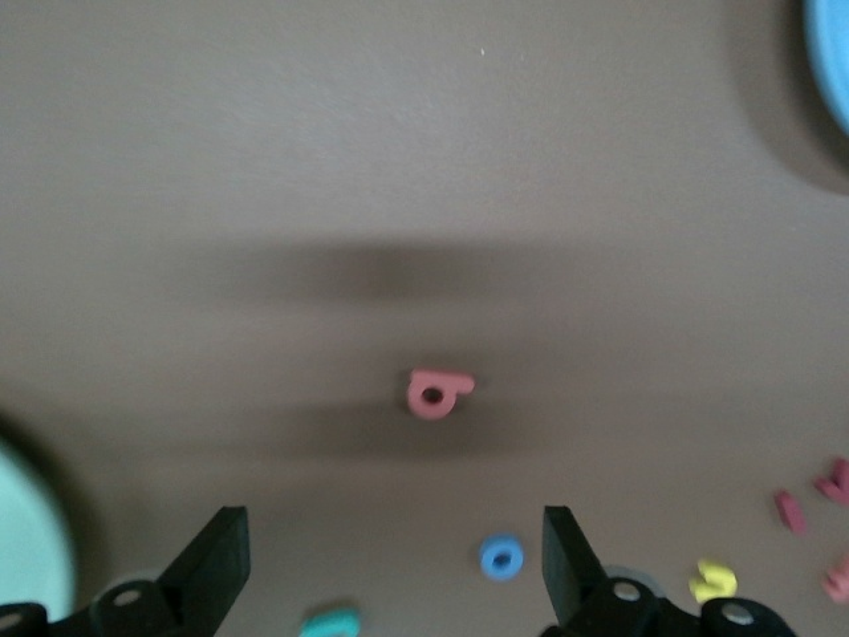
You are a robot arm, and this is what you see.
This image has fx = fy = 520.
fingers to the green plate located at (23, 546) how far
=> 22.6 cm
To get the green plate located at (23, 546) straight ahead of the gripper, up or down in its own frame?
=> down
